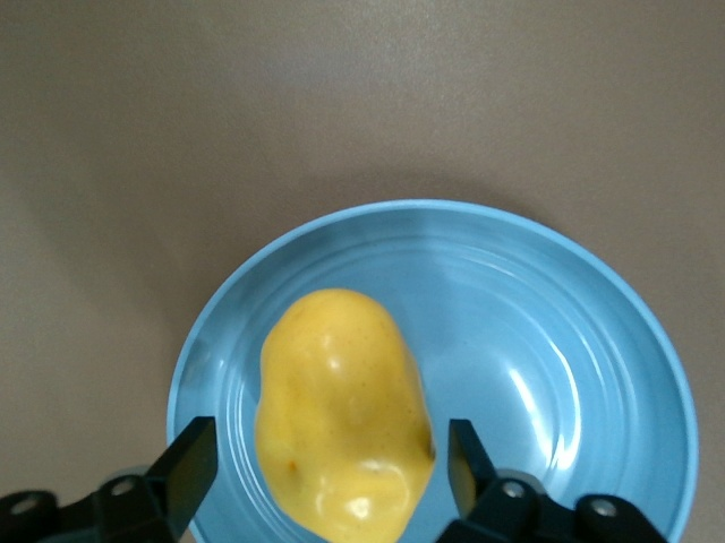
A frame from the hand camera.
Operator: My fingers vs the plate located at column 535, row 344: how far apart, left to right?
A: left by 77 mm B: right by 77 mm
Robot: B: right by 77 mm
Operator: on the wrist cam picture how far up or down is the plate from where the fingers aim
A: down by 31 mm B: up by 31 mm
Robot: B: up by 31 mm
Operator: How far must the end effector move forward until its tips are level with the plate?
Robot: 9 mm
